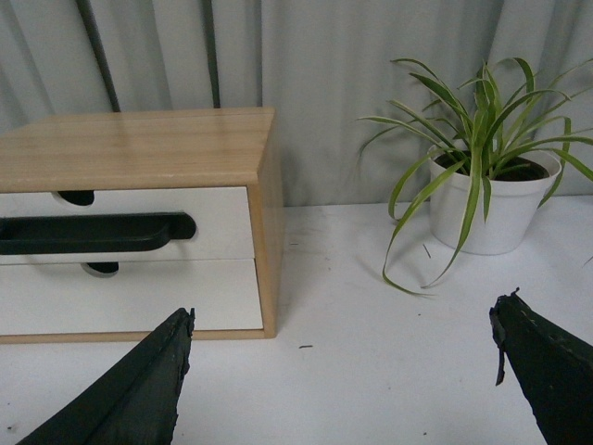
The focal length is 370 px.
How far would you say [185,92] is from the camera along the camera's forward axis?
1.864 feet

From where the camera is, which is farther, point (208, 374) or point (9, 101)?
point (9, 101)

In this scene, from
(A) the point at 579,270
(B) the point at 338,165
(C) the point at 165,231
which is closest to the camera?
(C) the point at 165,231

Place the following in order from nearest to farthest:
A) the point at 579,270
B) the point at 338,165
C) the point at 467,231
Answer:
the point at 467,231 < the point at 579,270 < the point at 338,165

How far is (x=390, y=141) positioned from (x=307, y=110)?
0.153m

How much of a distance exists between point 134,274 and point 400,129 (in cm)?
46.8

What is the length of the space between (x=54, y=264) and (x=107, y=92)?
32.8 centimetres

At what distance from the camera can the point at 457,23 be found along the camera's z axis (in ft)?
1.776

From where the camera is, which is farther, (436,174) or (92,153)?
(436,174)

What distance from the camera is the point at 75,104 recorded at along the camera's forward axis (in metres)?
0.572

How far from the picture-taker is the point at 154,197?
1.094ft

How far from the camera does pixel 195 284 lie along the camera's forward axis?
38.6 centimetres

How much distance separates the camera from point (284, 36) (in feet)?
1.745

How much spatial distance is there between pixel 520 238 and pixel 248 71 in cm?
48.4

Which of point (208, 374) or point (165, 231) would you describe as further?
point (208, 374)

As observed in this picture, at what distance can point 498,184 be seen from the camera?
18.79 inches

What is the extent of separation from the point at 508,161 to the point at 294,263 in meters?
0.360

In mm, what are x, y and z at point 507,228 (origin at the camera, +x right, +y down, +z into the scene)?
(302, 2, 526)

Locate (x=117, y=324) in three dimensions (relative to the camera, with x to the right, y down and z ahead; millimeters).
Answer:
(-207, 112, 422)

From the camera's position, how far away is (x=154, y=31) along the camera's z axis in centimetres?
53.1

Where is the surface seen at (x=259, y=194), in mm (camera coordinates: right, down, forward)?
(-33, -29, 330)

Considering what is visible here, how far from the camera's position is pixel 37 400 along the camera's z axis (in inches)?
14.76

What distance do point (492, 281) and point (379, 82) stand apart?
34.1 cm
